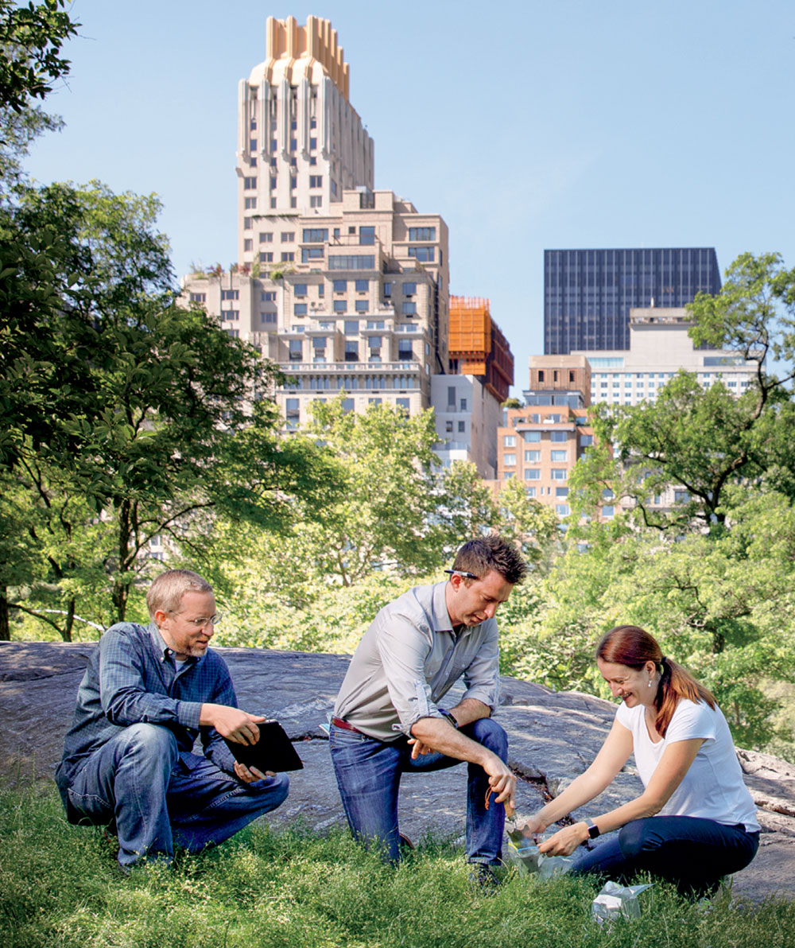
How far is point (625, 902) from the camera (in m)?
3.787
